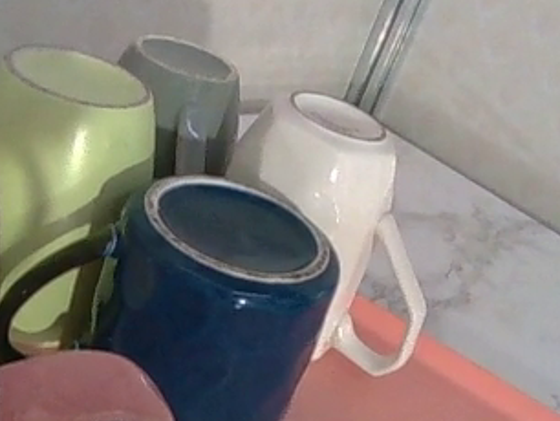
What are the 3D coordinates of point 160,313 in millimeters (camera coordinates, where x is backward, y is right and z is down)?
(-235, -40, 34)

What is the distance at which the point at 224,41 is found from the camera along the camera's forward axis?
0.63 m

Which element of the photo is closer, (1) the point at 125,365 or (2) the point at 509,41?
(1) the point at 125,365

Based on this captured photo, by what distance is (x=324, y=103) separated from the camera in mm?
332

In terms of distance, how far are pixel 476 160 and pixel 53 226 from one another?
0.59 metres

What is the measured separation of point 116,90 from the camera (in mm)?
280

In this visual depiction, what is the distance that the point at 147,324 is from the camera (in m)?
0.24

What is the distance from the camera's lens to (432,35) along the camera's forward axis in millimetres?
797

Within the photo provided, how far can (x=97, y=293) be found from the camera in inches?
10.21

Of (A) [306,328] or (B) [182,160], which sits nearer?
(A) [306,328]

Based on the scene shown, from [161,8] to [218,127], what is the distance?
0.815 ft

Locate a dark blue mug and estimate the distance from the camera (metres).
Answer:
[226,313], 0.229 metres

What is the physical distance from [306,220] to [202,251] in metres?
0.06

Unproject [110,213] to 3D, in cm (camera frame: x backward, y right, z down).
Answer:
(-27.6, -6.5, 0.1)

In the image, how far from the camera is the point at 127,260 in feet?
0.80

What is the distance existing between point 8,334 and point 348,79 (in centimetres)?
62.9

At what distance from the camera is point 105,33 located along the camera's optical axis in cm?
52.8

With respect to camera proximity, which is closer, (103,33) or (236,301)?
(236,301)
